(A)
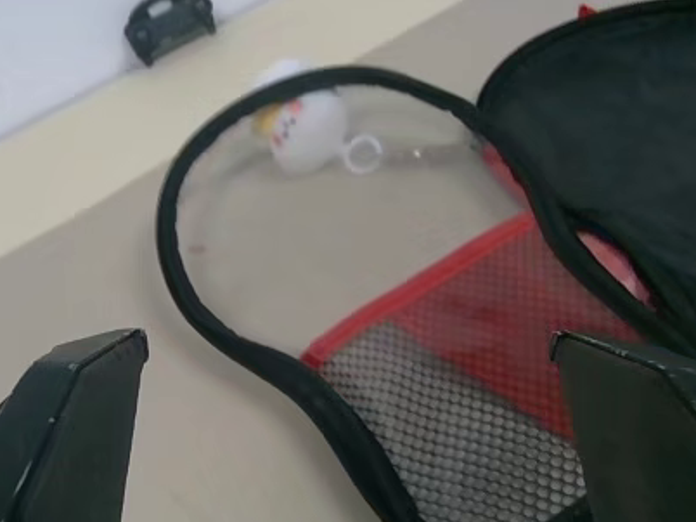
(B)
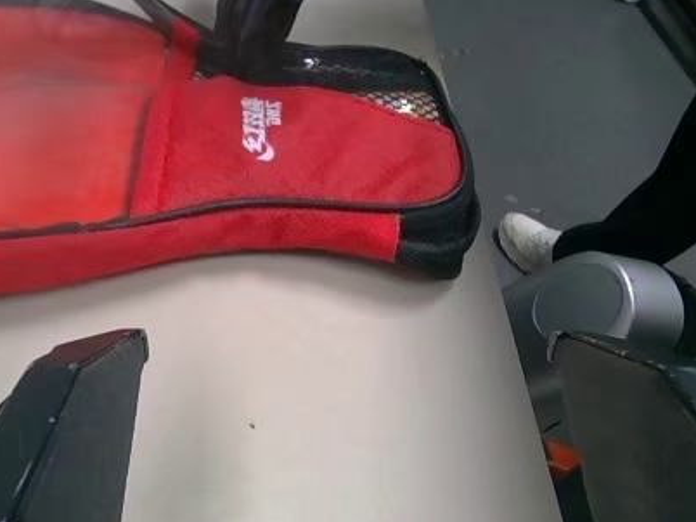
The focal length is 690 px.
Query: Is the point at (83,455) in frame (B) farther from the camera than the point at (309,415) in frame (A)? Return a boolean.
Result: False
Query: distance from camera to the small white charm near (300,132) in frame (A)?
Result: 397 millimeters
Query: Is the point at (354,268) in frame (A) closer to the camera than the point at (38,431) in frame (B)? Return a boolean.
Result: False
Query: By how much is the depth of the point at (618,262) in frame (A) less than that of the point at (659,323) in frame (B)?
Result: 171 millimeters
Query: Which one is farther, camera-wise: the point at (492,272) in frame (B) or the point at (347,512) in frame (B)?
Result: The point at (492,272) in frame (B)
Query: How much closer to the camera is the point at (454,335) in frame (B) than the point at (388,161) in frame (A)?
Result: 166 millimeters
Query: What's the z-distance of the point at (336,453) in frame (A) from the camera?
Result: 244 millimeters
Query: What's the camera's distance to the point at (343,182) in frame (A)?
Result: 391 millimeters
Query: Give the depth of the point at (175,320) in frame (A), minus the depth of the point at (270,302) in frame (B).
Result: 122 millimeters
